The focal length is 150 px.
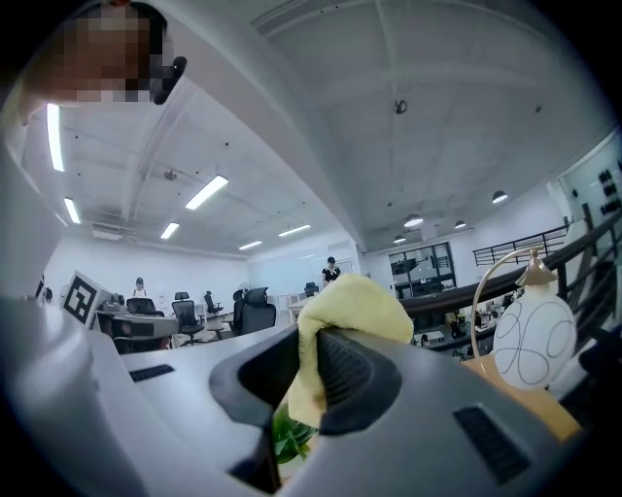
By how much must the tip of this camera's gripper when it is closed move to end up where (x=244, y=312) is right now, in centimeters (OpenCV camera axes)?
(-63.9, 53.6, 120.2)

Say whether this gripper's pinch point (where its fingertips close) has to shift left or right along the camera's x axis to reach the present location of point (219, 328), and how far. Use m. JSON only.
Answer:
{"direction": "left", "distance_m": 1.235}

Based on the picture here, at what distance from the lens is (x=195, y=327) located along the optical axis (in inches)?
89.92

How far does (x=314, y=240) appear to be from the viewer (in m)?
5.493

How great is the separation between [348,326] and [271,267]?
19.114 ft

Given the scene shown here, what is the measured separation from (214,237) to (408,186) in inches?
271.84

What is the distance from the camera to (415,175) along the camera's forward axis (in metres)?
3.105

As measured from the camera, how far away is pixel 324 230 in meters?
5.432

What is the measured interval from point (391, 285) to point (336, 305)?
7.111 m

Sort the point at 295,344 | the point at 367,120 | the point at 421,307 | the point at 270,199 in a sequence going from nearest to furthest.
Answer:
the point at 295,344 → the point at 421,307 → the point at 367,120 → the point at 270,199

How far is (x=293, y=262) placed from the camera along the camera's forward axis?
5489 millimetres

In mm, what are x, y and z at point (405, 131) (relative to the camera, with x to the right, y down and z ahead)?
(1728, -2193, 1937)

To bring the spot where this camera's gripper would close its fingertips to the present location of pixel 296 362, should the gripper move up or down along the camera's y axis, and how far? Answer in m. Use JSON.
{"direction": "down", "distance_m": 0.032}

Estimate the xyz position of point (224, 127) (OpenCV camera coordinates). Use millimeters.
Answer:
(-1356, -1955, 1690)

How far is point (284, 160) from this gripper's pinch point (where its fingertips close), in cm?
128.2

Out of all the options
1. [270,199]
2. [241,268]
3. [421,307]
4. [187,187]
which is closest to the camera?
[421,307]

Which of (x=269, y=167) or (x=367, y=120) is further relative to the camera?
(x=269, y=167)

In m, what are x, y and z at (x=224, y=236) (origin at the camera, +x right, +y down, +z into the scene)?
(-3.516, -0.637, 5.451)

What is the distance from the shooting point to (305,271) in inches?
208.37

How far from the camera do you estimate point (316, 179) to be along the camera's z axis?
139.8 cm

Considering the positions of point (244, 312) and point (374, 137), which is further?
point (374, 137)

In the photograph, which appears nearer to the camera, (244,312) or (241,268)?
(244,312)

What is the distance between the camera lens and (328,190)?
1.631m

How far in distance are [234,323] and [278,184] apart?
3131 millimetres

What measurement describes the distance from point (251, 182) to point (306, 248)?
10.083 ft

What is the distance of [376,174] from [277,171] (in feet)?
7.571

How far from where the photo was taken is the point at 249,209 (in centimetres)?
417.8
